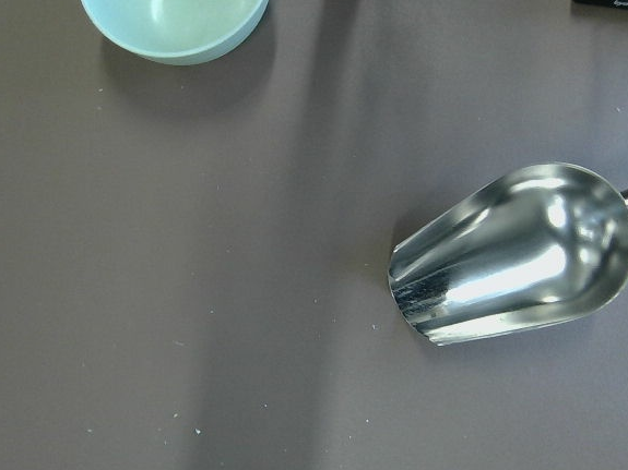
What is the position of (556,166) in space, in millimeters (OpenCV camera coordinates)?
(149, -42, 313)

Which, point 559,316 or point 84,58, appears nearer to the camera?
point 559,316

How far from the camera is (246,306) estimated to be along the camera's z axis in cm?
36.0

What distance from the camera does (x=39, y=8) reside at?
393 millimetres

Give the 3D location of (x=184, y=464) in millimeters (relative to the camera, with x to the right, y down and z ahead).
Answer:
(-91, 160, 353)

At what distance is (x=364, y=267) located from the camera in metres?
0.36

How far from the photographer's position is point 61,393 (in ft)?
1.19

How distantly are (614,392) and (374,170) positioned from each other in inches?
8.52

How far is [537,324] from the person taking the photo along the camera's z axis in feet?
1.07

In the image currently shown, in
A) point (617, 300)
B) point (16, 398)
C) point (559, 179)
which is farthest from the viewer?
point (16, 398)

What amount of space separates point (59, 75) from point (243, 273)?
213 millimetres

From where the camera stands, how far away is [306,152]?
1.202ft

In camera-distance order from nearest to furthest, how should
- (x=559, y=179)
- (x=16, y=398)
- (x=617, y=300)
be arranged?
(x=559, y=179) < (x=617, y=300) < (x=16, y=398)

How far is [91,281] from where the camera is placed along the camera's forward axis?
370mm

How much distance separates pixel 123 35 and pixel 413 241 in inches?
9.54

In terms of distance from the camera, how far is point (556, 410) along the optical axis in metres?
0.34

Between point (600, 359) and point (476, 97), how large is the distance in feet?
0.64

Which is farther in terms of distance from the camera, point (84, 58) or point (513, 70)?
point (84, 58)

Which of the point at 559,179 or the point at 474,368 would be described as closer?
the point at 559,179

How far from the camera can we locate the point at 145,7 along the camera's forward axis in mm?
370

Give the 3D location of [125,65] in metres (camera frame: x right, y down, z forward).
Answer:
(-0.145, -0.130, 0.384)

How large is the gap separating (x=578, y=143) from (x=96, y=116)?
1.154 ft

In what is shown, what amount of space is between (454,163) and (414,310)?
4.25 inches
